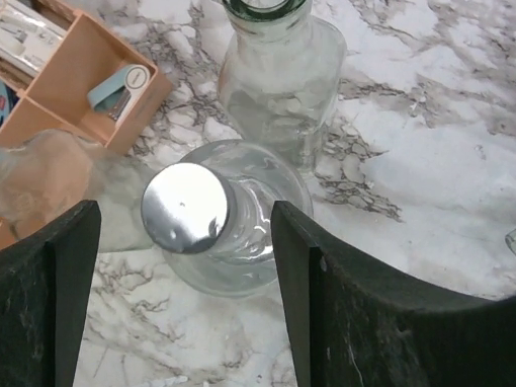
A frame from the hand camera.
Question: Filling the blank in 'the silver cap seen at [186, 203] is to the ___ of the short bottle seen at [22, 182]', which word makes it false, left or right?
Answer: left

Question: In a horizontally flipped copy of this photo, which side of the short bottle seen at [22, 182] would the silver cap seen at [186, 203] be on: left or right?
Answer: left

